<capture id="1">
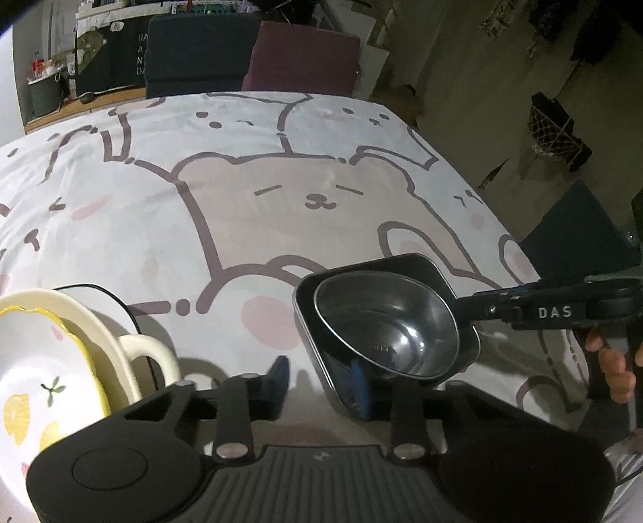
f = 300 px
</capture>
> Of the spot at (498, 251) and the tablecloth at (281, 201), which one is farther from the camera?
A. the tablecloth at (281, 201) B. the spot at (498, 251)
B.
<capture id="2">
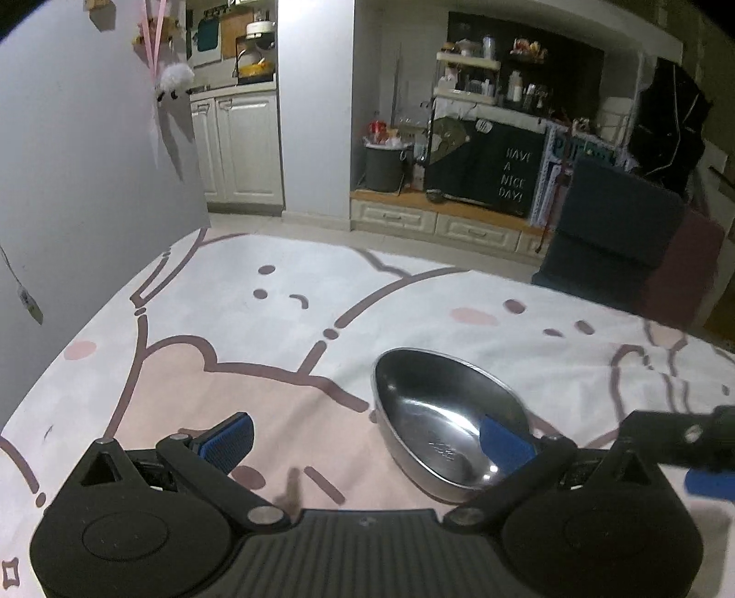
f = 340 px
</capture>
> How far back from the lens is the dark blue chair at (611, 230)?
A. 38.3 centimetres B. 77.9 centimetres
B.
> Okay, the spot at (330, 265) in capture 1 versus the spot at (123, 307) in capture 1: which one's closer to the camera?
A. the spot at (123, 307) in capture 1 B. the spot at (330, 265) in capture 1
A.
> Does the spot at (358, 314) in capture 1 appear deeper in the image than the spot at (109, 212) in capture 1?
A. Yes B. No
B.
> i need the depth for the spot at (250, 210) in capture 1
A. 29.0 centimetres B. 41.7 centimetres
A.
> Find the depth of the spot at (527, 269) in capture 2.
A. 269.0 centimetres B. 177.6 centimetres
B.
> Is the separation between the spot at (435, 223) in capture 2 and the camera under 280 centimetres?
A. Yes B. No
A.
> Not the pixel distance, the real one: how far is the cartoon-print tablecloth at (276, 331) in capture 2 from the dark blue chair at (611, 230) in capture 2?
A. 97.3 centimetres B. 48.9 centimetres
A.
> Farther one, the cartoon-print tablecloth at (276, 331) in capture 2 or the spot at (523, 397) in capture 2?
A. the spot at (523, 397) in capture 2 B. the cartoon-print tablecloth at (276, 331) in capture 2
B.
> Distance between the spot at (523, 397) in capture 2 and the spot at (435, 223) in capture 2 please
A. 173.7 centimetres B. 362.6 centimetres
A.
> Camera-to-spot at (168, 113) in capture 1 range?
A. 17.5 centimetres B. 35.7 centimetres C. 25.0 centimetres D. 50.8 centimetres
B.
